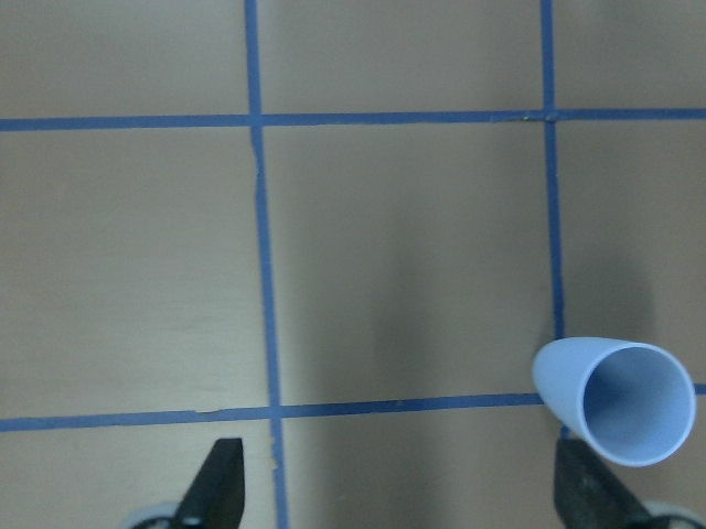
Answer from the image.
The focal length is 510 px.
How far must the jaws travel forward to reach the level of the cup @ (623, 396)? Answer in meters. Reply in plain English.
In the pointing direction, the distance still to close between the jaws and the cup @ (623, 396) is 0.237 metres.
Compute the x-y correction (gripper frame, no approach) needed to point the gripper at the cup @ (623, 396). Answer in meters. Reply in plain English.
The sideways and vertical offset from the gripper's axis to the cup @ (623, 396) is 0.197 metres to the right and 0.072 metres down.
